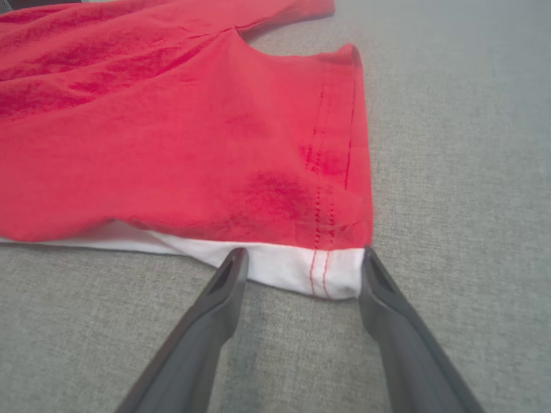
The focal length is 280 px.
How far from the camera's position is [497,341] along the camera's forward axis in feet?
0.269

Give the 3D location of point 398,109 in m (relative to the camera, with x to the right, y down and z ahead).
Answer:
(0.064, -0.050, 0.141)

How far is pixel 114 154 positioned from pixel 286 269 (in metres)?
0.106

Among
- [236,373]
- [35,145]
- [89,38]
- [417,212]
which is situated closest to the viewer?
[236,373]

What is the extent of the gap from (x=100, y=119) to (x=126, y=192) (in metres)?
0.062

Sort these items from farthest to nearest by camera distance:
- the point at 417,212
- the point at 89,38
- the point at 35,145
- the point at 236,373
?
1. the point at 89,38
2. the point at 35,145
3. the point at 417,212
4. the point at 236,373

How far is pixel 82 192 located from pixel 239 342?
9.8 cm

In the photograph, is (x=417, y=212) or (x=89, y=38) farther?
(x=89, y=38)

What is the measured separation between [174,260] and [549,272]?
136 millimetres

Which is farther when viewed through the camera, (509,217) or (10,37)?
(10,37)

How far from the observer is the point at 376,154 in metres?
0.127

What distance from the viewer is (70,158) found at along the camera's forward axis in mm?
147

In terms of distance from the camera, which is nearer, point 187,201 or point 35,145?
point 187,201

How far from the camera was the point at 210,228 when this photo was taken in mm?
106

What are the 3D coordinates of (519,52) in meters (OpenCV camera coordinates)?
(0.155, -0.099, 0.163)

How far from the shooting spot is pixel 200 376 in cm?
6.5

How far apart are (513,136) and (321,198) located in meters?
0.100

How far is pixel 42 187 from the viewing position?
13.7cm

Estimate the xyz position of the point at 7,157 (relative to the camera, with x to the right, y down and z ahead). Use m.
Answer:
(-0.141, -0.026, 0.154)

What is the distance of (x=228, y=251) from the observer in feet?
0.344

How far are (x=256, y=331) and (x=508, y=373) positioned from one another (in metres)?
0.078

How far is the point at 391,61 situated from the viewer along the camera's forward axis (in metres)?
0.171

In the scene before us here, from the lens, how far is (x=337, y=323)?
0.306ft
